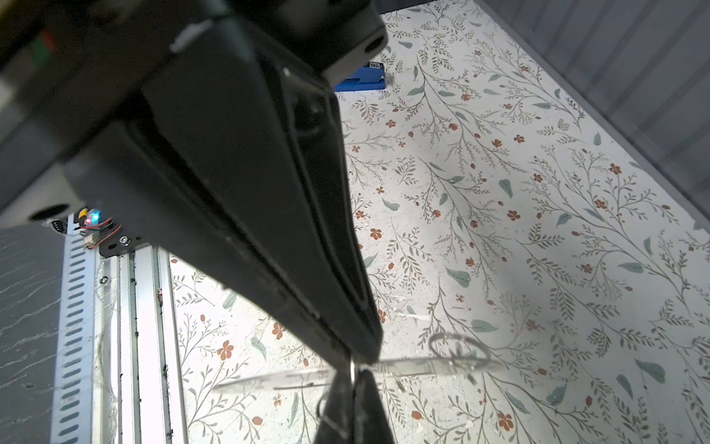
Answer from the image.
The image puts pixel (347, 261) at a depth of 4 inches.
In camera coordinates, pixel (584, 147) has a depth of 20 inches.
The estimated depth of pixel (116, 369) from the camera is 14 inches.
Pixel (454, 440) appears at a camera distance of 13 inches.
